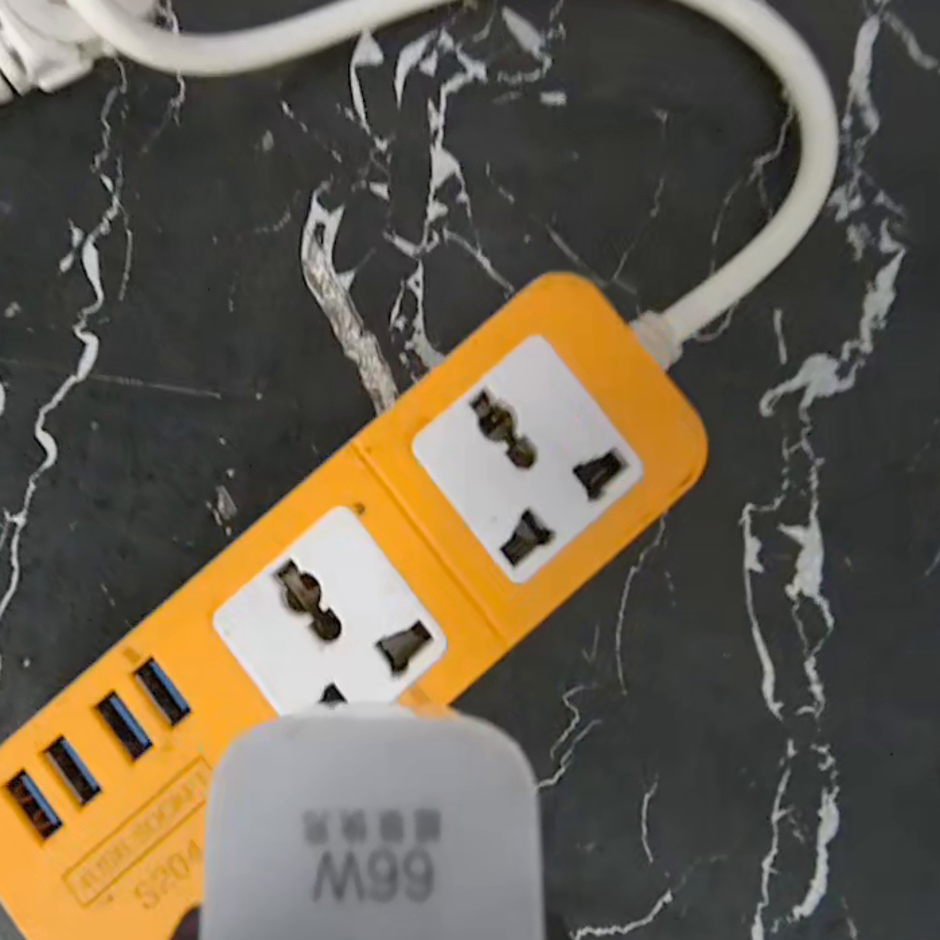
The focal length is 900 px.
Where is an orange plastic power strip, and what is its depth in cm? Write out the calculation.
Position in the image: (542, 444)
Edges: (11, 915), (645, 350)
Span in the image = sqrt((645 - 11)^2 + (915 - 350)^2) = 849 px
True span: about 15.9 cm
Distance from the camera = focal length * true span / span in the image = 900 * 15.9 / 849 = 16.9 cm
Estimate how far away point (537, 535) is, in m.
0.18
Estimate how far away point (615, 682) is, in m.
0.20
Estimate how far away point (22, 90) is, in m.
0.21
